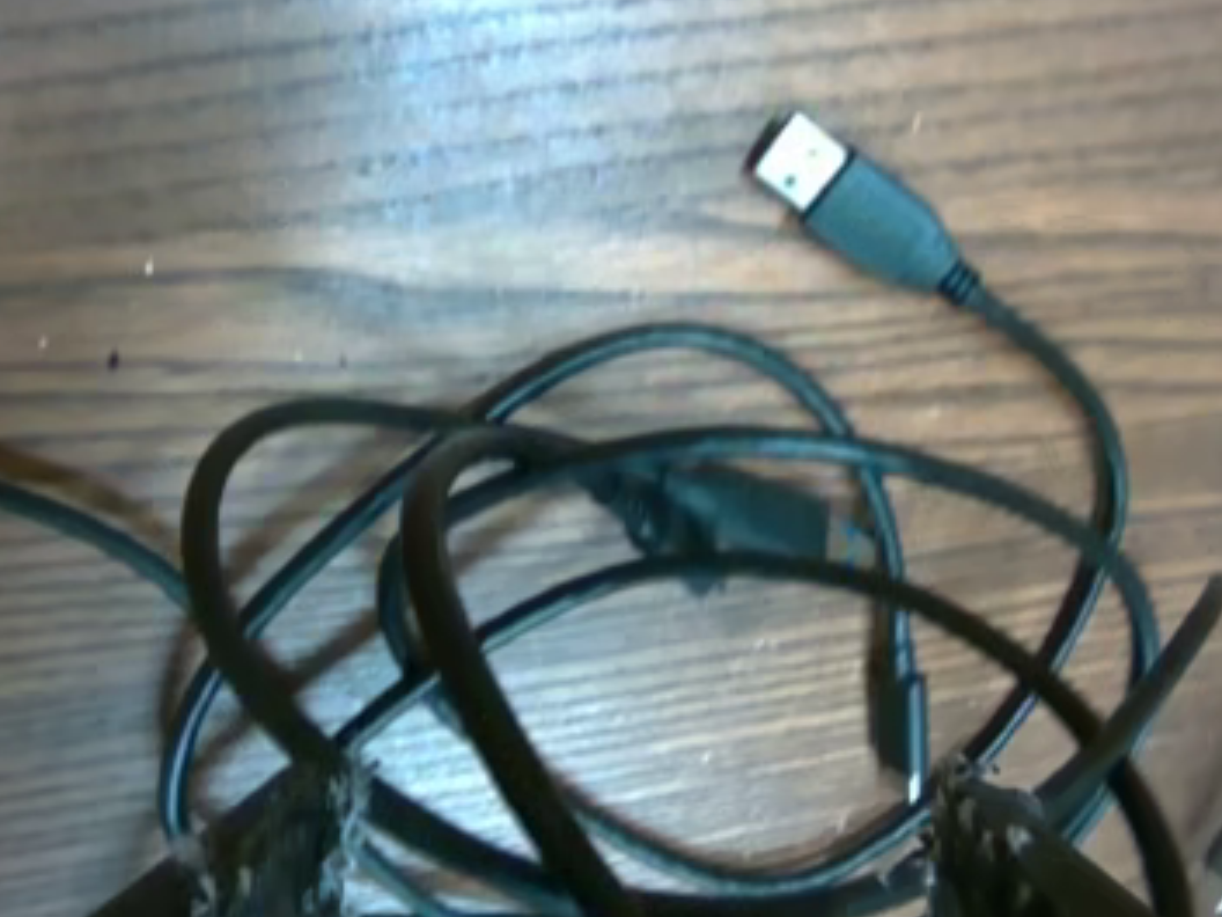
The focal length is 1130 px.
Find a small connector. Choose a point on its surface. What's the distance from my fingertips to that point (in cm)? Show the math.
Where the fingertips would meet: pixel (644, 832), depth ≈ 9.5 cm
Small connector: pixel (866, 217), depth ≈ 19.9 cm
Ahead = object depth - fingertip depth = 19.9 - 9.5 = 10.4 cm
Right of the fingertips ≈ 3.8 cm
Down from the fingertips ≈ -7.2 cm
Distance = sqrt(ahead^2 + right^2 + down^2) = sqrt(10.4^2 + 3.8^2 + (-7.2)^2) = 13.2 cm
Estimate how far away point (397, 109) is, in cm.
18.0
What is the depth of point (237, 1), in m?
0.169
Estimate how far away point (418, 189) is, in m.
0.184
